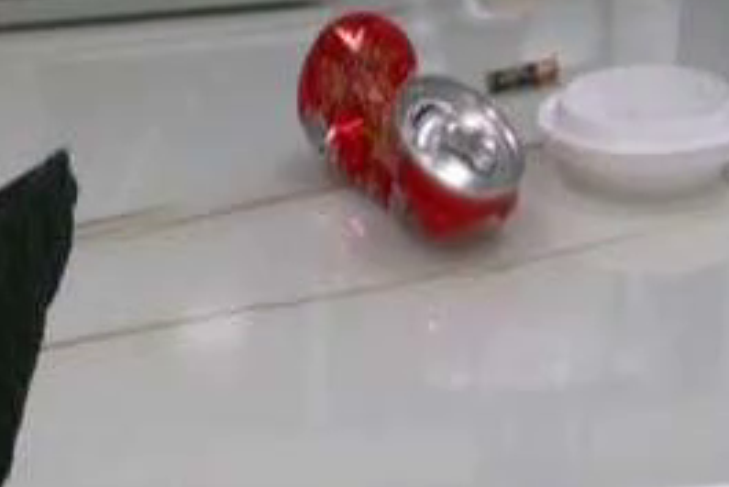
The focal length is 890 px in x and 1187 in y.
The can at (458, 149) has a width of 5.1 cm.
The can at (458, 149) is at a depth of 33.4 cm.
